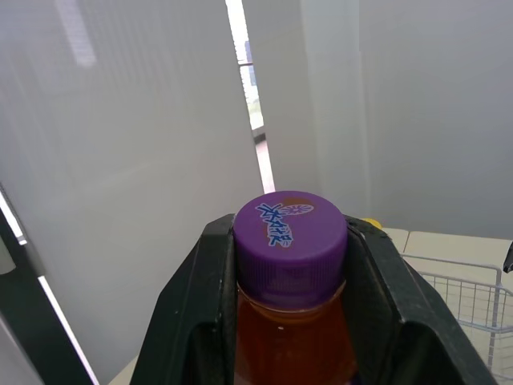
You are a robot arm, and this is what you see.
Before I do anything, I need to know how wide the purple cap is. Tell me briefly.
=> 0.028 metres
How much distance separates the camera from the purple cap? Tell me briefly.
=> Looks like 0.082 metres.
